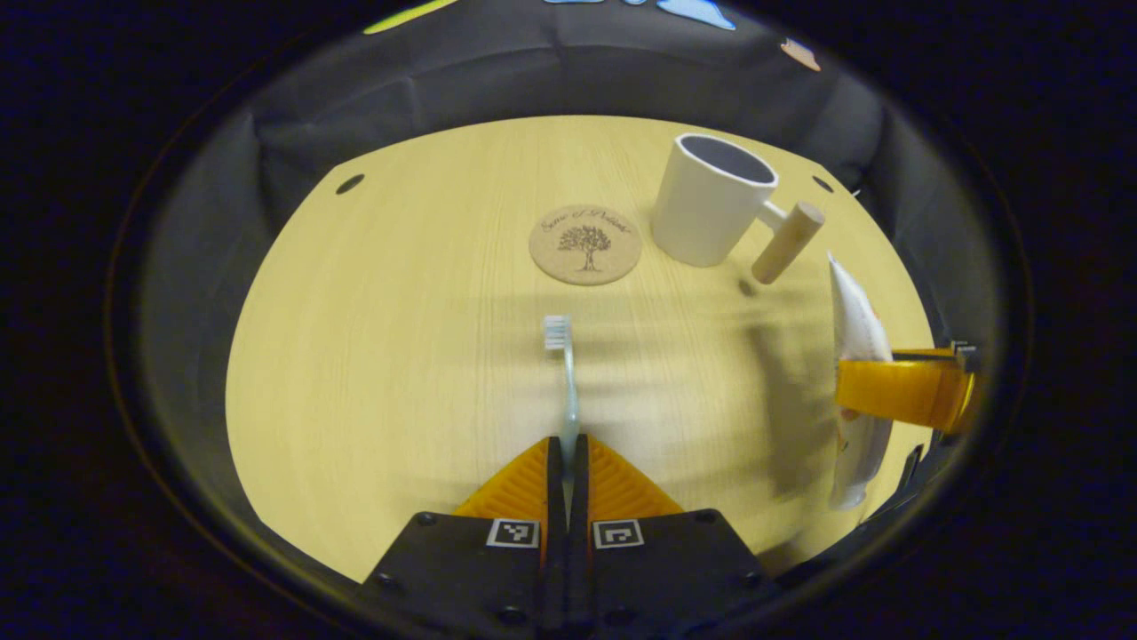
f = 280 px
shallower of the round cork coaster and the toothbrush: toothbrush
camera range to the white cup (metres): 0.132
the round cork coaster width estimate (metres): 0.088
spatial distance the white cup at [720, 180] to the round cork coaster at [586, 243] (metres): 0.113
